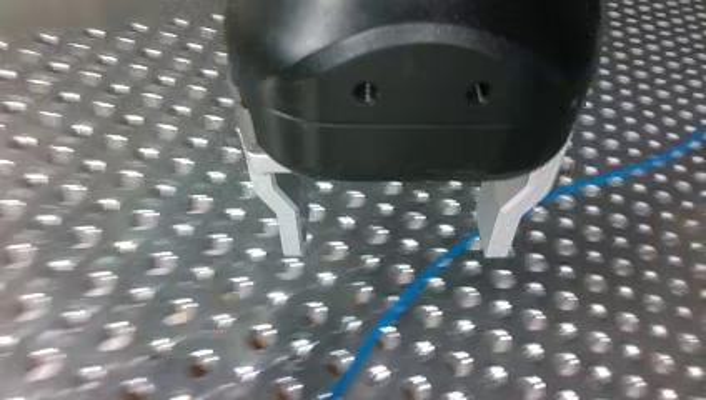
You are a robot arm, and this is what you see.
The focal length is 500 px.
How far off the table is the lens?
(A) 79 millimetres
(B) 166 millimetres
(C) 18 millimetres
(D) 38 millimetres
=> B
